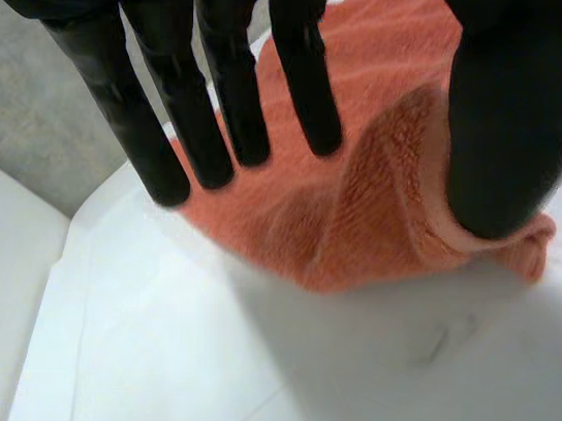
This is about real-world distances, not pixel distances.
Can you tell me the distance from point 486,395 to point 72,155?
2.054 ft

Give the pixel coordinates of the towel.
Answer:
[365,211]

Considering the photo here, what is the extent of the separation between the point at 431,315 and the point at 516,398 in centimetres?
4.0

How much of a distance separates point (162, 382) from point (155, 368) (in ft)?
0.047

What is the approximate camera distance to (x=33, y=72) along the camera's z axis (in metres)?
0.553

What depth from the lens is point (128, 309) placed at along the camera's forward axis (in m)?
0.298

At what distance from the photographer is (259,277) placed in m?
0.231

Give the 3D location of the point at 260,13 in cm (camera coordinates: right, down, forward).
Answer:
(-3.0, -29.3, 61.2)

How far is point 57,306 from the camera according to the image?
38.9 centimetres

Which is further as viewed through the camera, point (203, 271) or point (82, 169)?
point (82, 169)

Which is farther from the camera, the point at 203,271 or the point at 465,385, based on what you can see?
the point at 203,271

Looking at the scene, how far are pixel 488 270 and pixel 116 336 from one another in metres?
0.241

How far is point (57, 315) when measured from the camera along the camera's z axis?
37.4cm

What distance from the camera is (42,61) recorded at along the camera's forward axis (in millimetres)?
551

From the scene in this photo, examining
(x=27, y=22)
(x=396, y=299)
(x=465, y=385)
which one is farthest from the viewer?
(x=27, y=22)

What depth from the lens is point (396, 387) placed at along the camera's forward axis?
142 mm

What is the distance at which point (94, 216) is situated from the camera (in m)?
0.529

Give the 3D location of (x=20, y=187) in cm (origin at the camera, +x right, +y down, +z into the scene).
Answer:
(-37.1, -3.3, 58.6)
